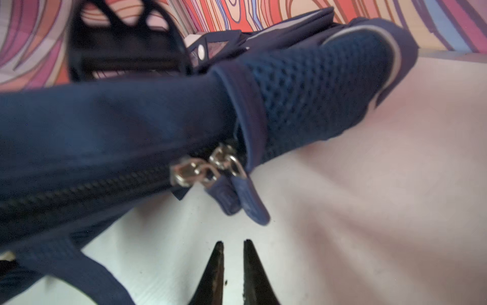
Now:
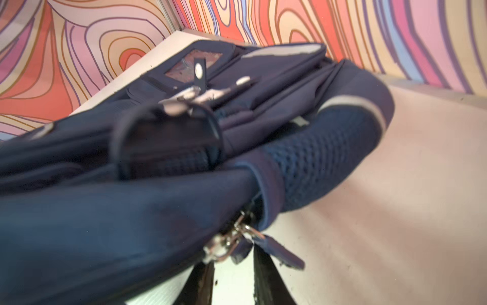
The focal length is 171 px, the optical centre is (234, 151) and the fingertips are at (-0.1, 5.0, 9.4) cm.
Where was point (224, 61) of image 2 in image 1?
[229, 45]
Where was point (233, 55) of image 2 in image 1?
[239, 39]
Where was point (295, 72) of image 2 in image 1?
[296, 33]
